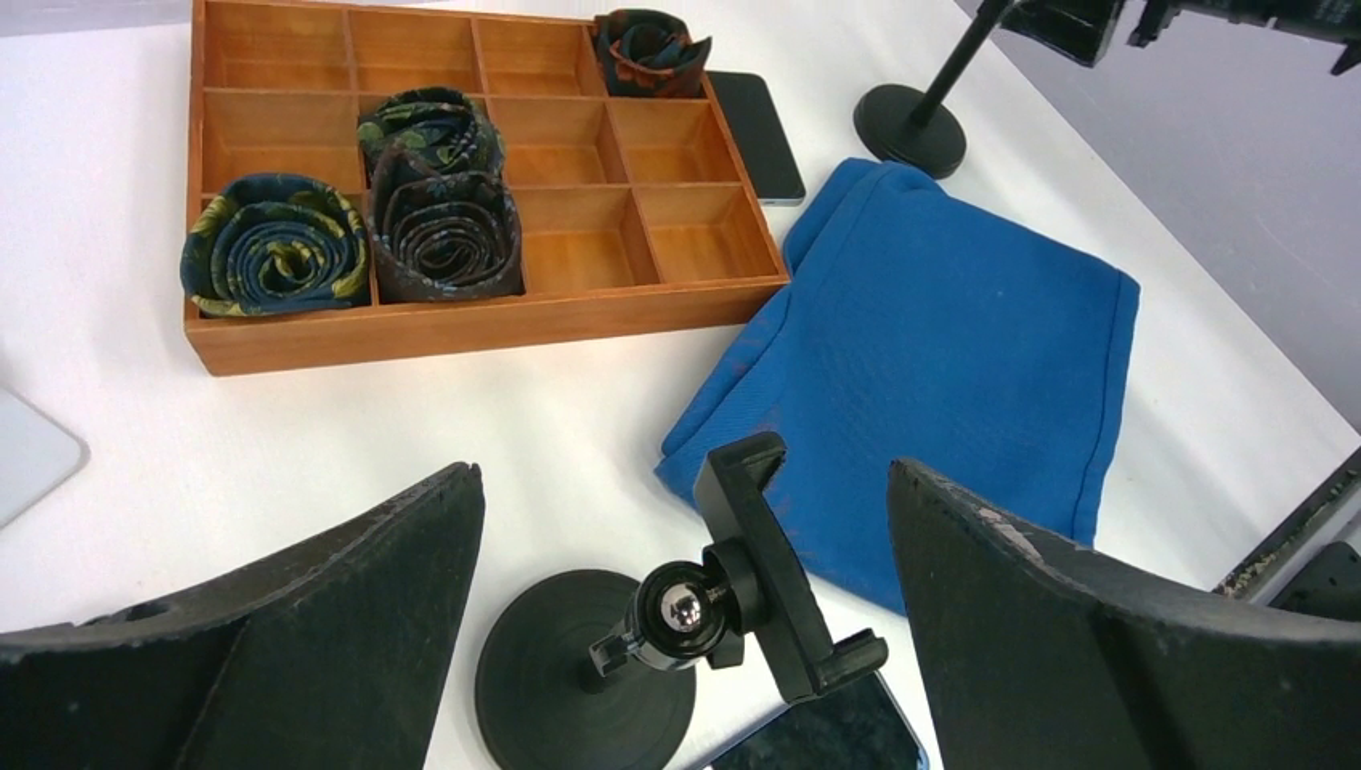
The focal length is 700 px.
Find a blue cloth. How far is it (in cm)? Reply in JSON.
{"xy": [933, 352], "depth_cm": 48.5}
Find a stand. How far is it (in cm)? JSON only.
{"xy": [909, 129], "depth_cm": 64.2}
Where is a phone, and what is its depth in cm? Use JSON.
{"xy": [739, 87], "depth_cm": 61.3}
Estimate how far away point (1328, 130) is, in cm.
63.5
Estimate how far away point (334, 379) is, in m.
0.400
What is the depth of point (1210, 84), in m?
0.695
